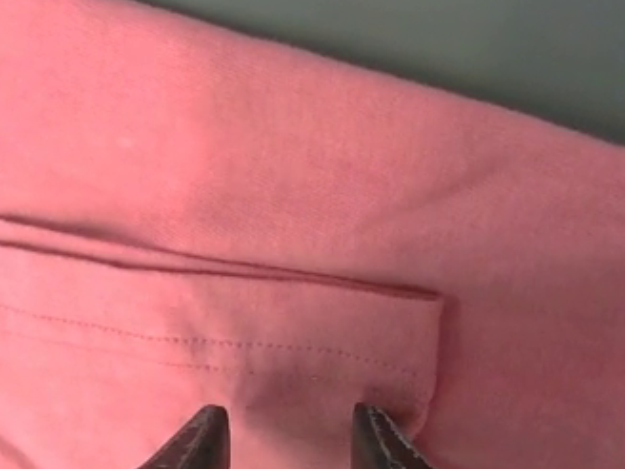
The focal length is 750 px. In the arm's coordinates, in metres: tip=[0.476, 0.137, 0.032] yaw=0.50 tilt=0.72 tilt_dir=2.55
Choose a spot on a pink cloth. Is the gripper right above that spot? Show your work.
Pink cloth: pixel (29, 214)
Spot straight below the gripper: (305, 406)
Offset right in the image ≈ -0.068 m
Offset up in the image ≈ 0.037 m
Image right, in the arm's axes = (cos(yaw), sin(yaw)) = (cos(0.50), sin(0.50)) = (0.878, 0.479)
Image up, in the arm's axes = (-sin(yaw), cos(yaw)) = (-0.479, 0.878)
Move = offset right × image right + offset up × image up = -0.068 × (0.878, 0.479) + 0.037 × (-0.479, 0.878) = (-0.077, 0.000) m
Target = tip + move = (0.476, 0.137) + (-0.077, 0.000) = (0.399, 0.137) m
Length of the move = √((-0.077)² + 0.000²) = 0.077 m
Lined up (within 0.02 m)? 0.077 ≥ 0.02, so no
